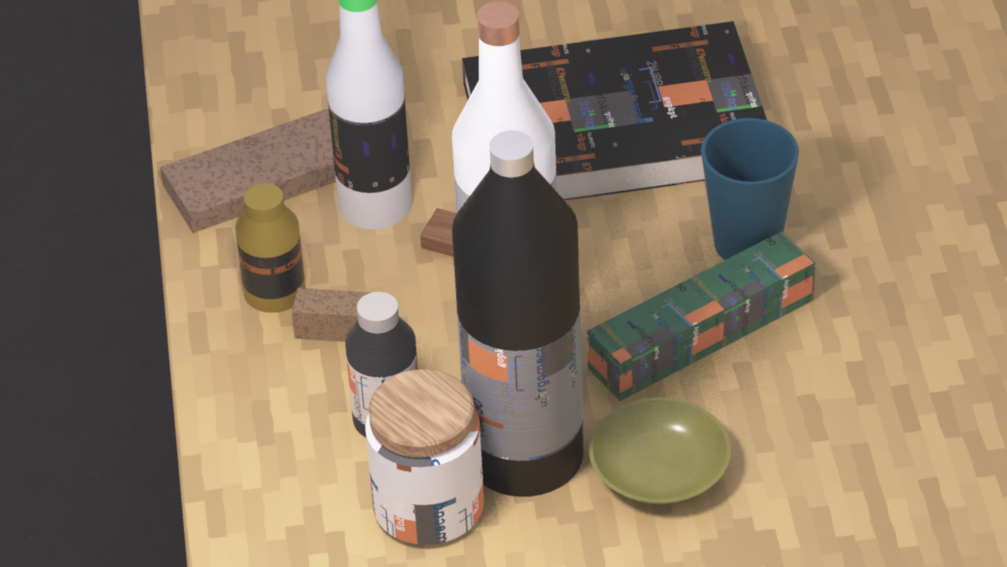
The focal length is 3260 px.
The camera depth at the cup at 748,181 is 249cm.
The distance of the book at 636,104 from the box at 324,313 is about 34cm.
The distance from the camera to the spot at pixel 214,169 is 263cm.
In this image, the depth of the box at 324,313 is roughly 250cm.
From where the picture was taken, the book at 636,104 is about 266cm away.
From where the picture was taken, the bottle at 269,250 is about 250cm away.
